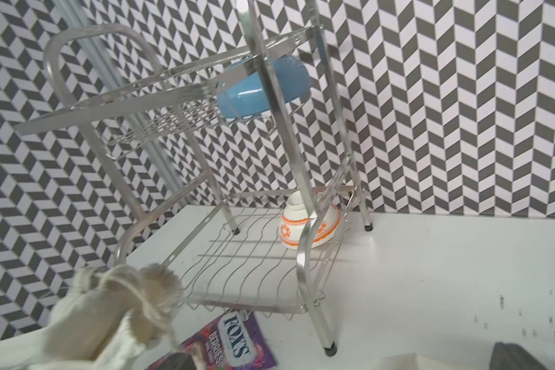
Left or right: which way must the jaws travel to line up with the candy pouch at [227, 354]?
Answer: Left!
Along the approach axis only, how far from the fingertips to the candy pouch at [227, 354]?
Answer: Around 8.3 inches forward.
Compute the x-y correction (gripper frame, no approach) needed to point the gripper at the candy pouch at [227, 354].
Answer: Go 5.1 inches left and 11.5 inches down.
